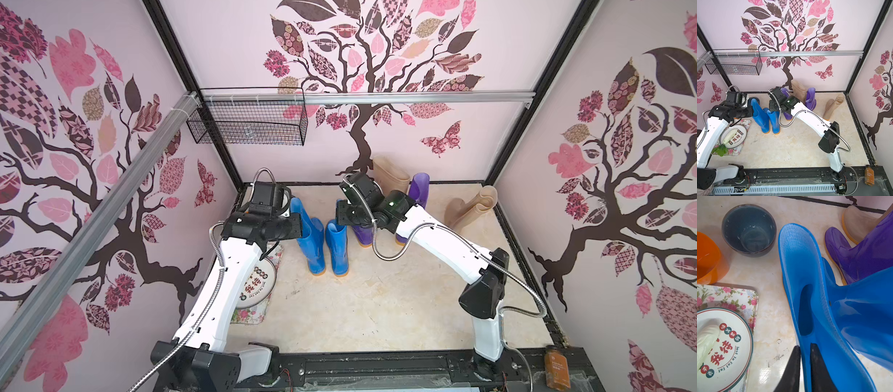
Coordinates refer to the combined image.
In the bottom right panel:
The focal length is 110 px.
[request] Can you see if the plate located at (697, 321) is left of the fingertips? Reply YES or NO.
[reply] YES
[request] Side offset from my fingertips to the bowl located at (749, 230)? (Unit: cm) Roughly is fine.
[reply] left: 17 centimetres
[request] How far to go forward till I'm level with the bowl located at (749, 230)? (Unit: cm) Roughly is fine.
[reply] 33 centimetres
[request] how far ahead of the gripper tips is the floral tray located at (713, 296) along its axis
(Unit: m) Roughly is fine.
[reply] 0.21 metres
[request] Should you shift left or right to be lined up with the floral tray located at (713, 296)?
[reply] left
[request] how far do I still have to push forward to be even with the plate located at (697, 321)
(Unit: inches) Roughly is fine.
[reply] 6 inches
